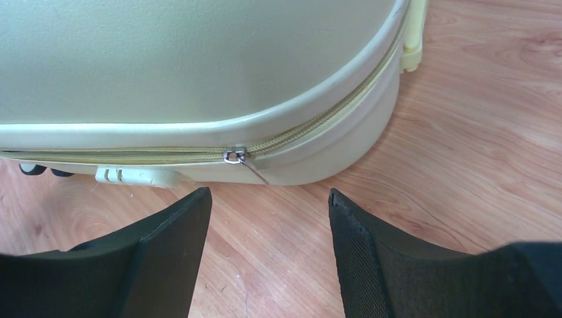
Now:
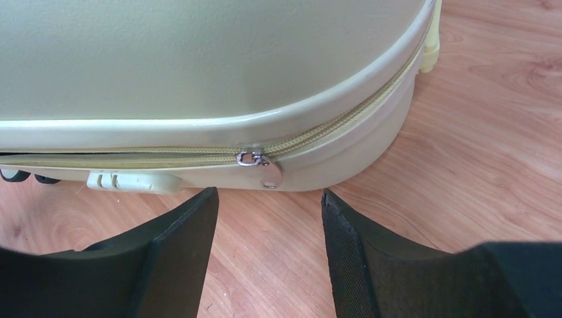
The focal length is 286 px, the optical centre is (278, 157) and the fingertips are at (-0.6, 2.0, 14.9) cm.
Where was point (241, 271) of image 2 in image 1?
[252, 253]
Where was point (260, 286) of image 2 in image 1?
[270, 266]
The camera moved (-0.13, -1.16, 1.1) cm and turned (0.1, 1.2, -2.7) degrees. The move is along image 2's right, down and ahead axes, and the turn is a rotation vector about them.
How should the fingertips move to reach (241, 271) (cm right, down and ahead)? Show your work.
Match in image 1: (252, 253)
Lens distortion: small
Corrected for the turn = (252, 253) rotated by (-0.1, -1.2, 2.7) degrees = (241, 252)
Parallax in y = 252 - 271 = -19 px
Pixels from centre = 252 - 157 = 95 px
Depth = (focal length · move down - pixels from centre · move ahead) / parallax = (286 · (-1.16) - 95 · 1.1) / (-19) = (-331.76 - 104.5) / (-19) = -436.26 / (-19) = 23.0 cm
Right of the camera = (x - centre x) · depth / focal length = (241 - 278) · 23.0 / 286 = -3.0 cm
Down from the camera = (y - centre y) · depth / focal length = (271 - 157) · 23.0 / 286 = 9.2 cm
From the fingertips = (right, down, depth) - fingertips = (-3.0, 9.2, 23.0) - (-0.6, 2.0, 14.9) = (-2.4, 7.2, 8.1) cm
Between the fingers? no
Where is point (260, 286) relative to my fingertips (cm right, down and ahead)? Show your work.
Match in image 1: (270, 266)
Lens distortion: small
Corrected for the turn = (270, 266) rotated by (-0.1, -1.2, 2.7) degrees = (259, 266)
Parallax in y = 266 - 286 = -20 px
Pixels from centre = 266 - 157 = 109 px
Depth = (focal length · move down - pixels from centre · move ahead) / parallax = (286 · (-1.16) - 109 · 1.1) / (-20) = (-331.76 - 119.9) / (-20) = -451.66 / (-20) = 22.6 cm
Right of the camera = (x - centre x) · depth / focal length = (260 - 278) · 22.6 / 286 = -1.4 cm
Down from the camera = (y - centre y) · depth / focal length = (286 - 157) · 22.6 / 286 = 10.2 cm
From the fingertips = (right, down, depth) - fingertips = (-1.4, 10.2, 22.6) - (-0.6, 2.0, 14.9) = (-0.8, 8.2, 7.7) cm
Between the fingers? no
